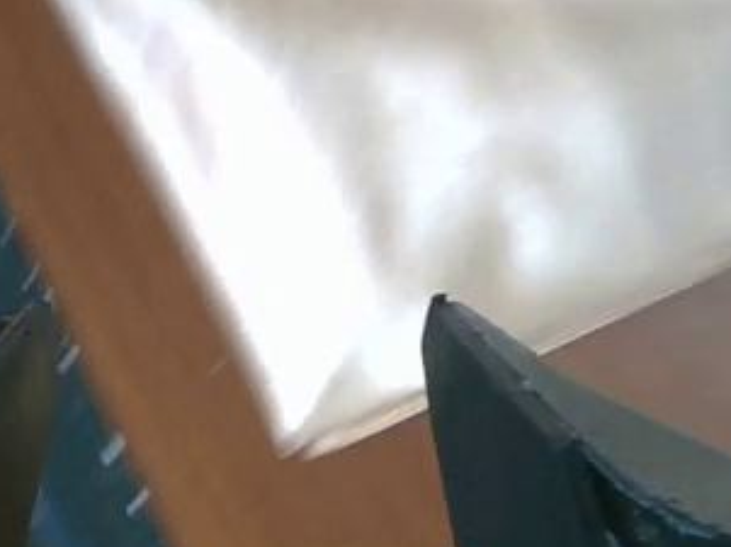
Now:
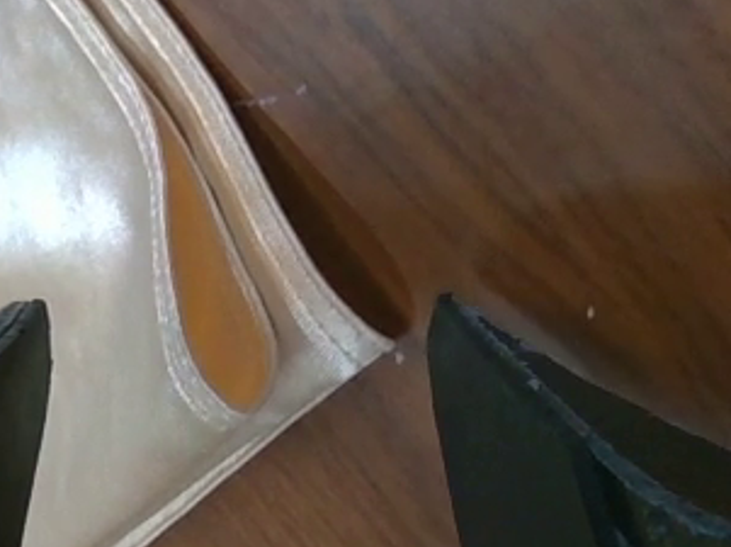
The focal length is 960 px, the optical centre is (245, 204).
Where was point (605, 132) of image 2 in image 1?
out of view
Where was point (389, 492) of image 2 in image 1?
out of view
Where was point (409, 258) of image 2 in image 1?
out of view
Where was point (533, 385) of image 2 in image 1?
on the gripper
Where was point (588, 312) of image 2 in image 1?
out of view
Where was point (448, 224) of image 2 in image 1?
out of view
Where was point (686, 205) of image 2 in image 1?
out of view
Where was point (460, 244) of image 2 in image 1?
out of view
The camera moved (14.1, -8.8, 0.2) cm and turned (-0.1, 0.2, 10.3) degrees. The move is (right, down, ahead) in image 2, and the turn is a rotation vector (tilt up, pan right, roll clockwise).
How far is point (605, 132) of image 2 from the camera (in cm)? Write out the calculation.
Match in image 1: out of view, so can't triangulate
Estimated depth ≈ 14.4 cm
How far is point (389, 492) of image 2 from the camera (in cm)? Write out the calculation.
Match in image 1: out of view, so can't triangulate
Estimated depth ≈ 18.8 cm
